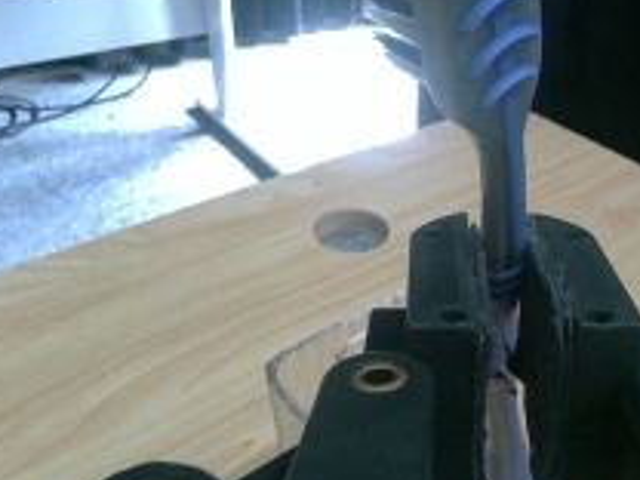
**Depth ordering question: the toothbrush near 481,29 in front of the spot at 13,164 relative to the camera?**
Yes

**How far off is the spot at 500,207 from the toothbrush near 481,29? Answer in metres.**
0.025 metres

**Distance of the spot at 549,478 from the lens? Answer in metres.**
0.080 metres

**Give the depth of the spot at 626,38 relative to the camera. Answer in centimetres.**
130.4 centimetres

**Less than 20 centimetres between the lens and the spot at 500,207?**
Yes

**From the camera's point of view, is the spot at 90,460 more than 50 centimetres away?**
No

